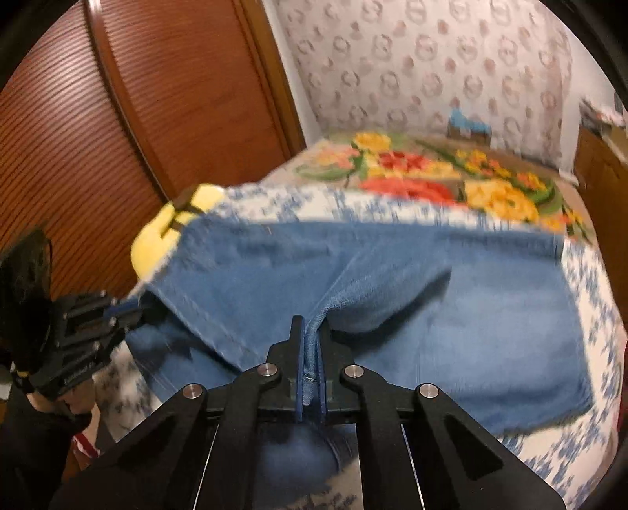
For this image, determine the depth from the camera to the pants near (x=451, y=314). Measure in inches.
about 6.7 in
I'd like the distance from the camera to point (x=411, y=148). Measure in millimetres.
about 1002 mm
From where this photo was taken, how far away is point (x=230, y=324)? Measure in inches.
about 6.1 in
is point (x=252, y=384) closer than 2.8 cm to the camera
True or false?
false
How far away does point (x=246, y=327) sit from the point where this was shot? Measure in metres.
about 0.153 m
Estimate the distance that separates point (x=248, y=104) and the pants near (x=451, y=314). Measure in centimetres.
about 114.3 cm
